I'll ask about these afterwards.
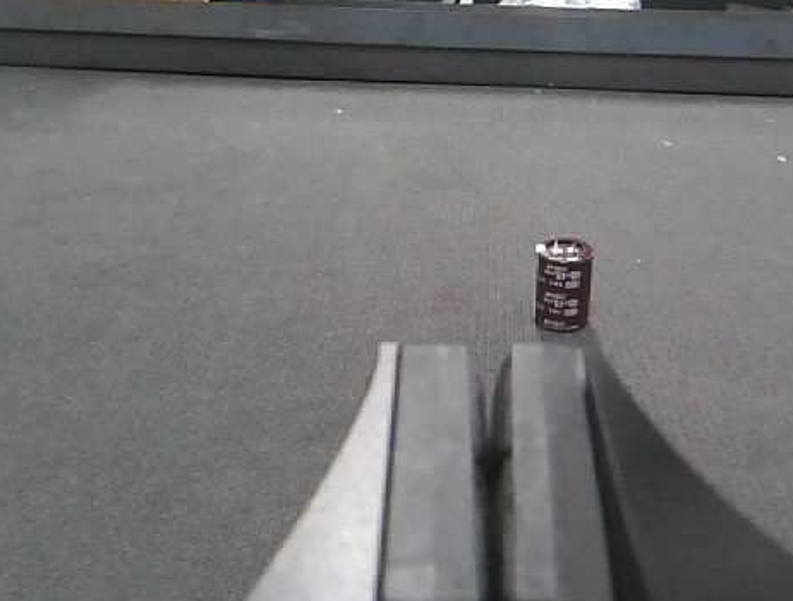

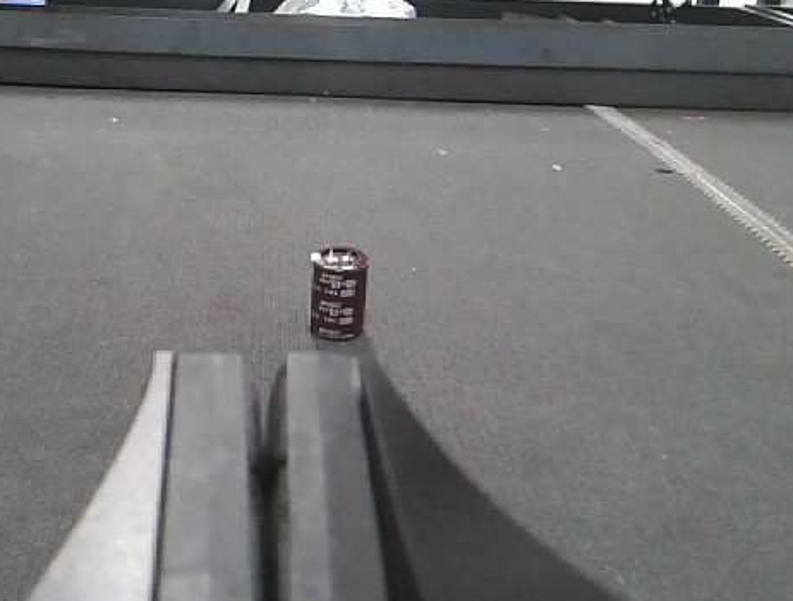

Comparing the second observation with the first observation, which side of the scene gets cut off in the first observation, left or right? right
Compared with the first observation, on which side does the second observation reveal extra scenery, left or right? right
